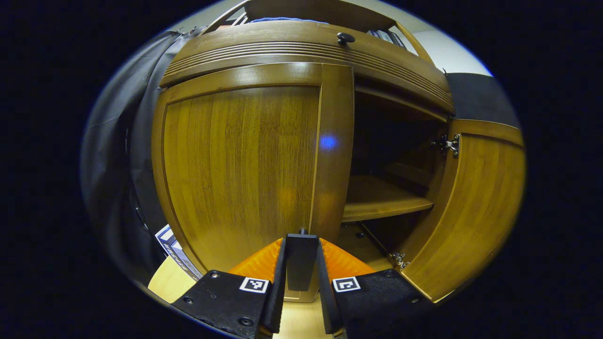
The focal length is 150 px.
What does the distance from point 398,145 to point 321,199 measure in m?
0.37

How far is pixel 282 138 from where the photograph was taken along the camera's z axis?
14.6 centimetres

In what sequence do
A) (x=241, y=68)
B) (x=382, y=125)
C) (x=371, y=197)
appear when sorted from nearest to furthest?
1. (x=241, y=68)
2. (x=371, y=197)
3. (x=382, y=125)

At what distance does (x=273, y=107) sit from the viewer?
136 millimetres

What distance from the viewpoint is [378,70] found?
14.8 cm

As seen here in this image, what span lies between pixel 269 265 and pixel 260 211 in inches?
3.45

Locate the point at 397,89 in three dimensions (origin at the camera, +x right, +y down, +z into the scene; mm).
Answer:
(145, -139, 161)

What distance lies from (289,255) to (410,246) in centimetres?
37.1

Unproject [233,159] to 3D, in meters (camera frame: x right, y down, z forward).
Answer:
(-0.073, -0.013, 0.152)

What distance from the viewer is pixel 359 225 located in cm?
59.4

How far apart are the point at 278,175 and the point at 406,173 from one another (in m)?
0.37

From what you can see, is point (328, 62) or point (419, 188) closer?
point (328, 62)

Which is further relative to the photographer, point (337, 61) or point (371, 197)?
point (371, 197)

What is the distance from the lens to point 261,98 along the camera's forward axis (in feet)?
0.44

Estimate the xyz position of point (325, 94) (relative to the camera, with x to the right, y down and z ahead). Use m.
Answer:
(0.023, -0.083, 0.127)

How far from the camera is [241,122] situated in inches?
5.54

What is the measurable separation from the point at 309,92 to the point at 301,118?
0.03m

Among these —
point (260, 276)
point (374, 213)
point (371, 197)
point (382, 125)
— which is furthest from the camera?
point (382, 125)

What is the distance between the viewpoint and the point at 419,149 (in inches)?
11.57

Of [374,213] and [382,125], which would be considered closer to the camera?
[374,213]

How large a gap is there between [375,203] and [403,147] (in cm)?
24.0

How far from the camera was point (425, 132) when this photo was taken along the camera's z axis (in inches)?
10.51

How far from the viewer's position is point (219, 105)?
135 millimetres
